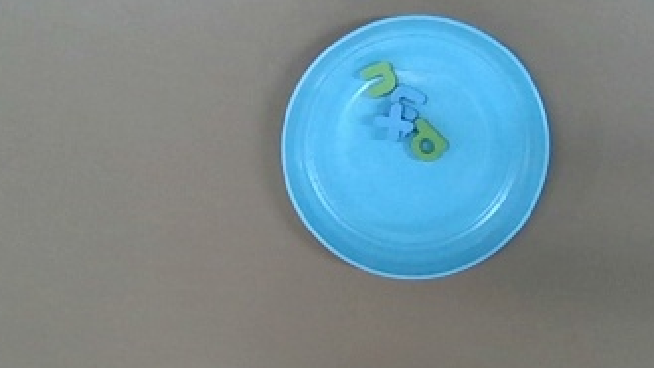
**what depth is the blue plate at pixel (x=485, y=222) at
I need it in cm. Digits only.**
59.2

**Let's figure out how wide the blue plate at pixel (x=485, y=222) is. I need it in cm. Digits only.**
20.0

